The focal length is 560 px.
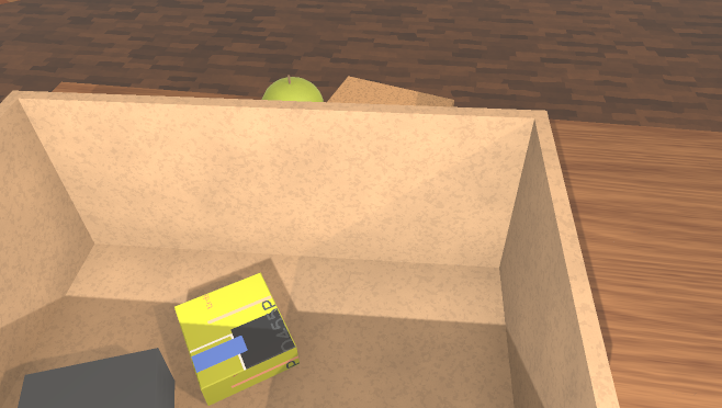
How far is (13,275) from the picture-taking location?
0.432 metres

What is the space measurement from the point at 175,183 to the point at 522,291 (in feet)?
0.953

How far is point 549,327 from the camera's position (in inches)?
13.02

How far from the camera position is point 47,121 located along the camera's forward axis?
1.431 ft

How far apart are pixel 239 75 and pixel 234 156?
2061 millimetres

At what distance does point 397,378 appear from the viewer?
438 millimetres

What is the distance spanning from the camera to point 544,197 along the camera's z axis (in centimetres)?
35.4

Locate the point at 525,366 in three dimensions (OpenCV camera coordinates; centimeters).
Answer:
(11.2, 11.1, 39.0)

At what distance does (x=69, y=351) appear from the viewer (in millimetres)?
461

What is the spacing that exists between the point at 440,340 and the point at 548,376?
139 mm

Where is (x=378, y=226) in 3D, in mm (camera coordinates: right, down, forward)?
(15, 19, 487)

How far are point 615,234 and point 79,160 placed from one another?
485mm

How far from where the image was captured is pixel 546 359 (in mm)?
333

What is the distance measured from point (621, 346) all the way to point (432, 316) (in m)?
0.152

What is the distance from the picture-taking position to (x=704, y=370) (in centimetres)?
44.1

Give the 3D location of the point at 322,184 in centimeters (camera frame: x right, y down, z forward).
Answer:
(-3.1, -1.6, 45.7)

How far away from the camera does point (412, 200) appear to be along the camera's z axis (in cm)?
46.0
